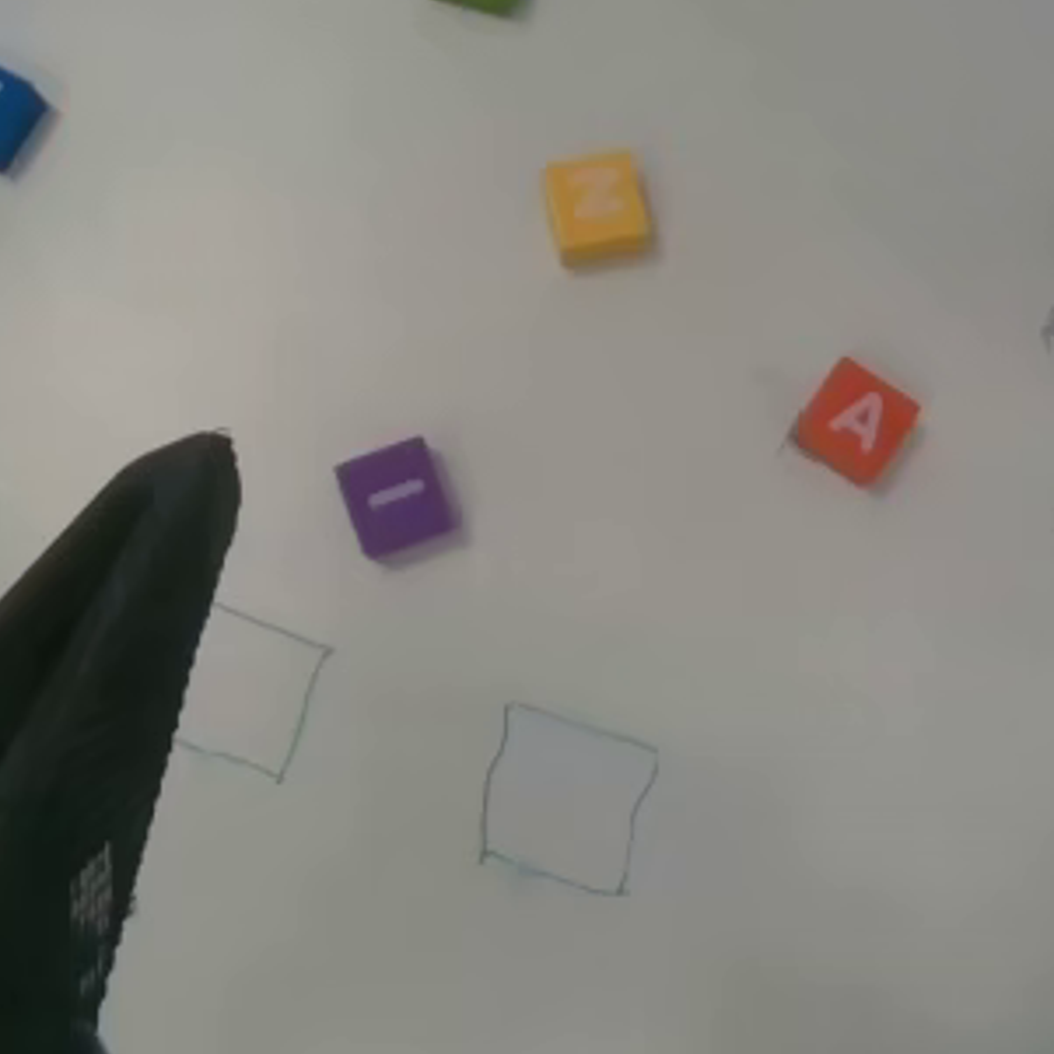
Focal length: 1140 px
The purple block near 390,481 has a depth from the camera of 35.3 cm.
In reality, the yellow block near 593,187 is 3.1 cm wide.
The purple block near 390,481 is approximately 2.9 cm in width.
